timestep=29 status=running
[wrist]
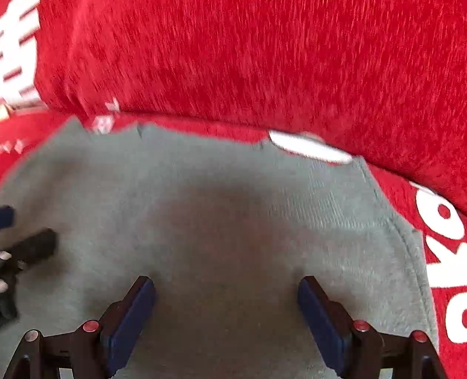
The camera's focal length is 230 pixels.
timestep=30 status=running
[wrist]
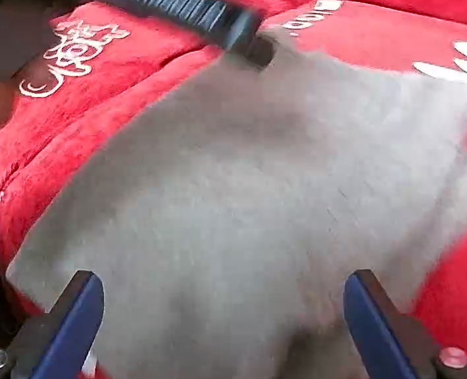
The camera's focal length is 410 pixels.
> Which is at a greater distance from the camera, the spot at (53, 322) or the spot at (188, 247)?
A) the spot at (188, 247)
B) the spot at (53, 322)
A)
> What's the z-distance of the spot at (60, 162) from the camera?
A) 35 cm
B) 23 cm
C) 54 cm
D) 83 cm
A)
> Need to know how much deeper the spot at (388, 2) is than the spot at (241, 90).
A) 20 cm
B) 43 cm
A)
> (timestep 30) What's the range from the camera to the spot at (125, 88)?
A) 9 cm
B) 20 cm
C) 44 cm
C)
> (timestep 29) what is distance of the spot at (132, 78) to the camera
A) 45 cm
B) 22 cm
B)
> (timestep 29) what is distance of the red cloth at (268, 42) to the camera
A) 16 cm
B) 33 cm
A)
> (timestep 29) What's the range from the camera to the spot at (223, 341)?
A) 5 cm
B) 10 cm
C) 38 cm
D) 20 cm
B)
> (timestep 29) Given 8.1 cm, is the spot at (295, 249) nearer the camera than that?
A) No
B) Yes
A)
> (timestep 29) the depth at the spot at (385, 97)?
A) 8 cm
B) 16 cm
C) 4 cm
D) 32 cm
B)
